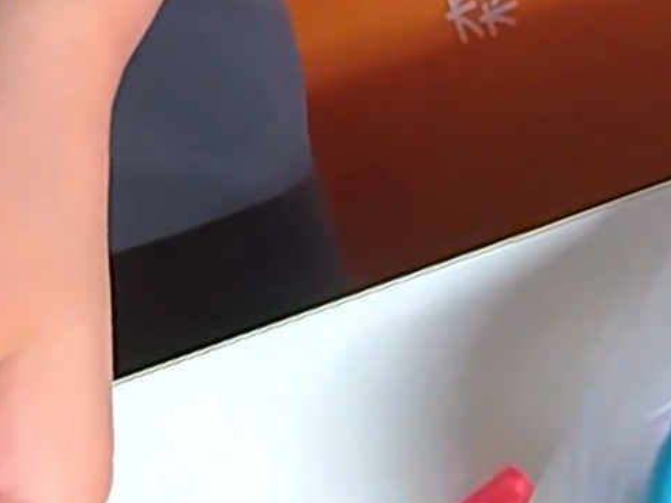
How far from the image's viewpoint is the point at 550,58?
70.4cm

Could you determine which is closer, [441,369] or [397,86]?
[441,369]

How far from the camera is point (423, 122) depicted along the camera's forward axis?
0.768 metres

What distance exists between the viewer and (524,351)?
29.0cm

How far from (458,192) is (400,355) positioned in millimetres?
474

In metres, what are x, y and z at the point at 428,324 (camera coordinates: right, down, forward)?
(0.025, 0.020, 0.297)

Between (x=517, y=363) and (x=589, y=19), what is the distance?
449mm

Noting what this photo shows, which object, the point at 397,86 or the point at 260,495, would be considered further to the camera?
the point at 397,86

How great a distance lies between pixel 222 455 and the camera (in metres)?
0.278

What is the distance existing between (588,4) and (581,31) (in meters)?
0.018

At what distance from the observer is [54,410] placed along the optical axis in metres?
0.166

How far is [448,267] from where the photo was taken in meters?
0.301

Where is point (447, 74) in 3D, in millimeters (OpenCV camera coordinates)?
(80, -132, 751)

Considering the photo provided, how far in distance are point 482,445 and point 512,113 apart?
18.70 inches

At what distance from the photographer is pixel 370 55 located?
2.599 ft

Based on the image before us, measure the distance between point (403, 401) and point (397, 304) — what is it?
28mm

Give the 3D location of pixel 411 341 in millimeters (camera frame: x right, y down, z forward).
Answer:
(20, 25, 296)

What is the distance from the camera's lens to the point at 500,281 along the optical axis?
0.977ft

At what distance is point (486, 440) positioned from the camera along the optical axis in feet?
0.933

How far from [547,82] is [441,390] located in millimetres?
461
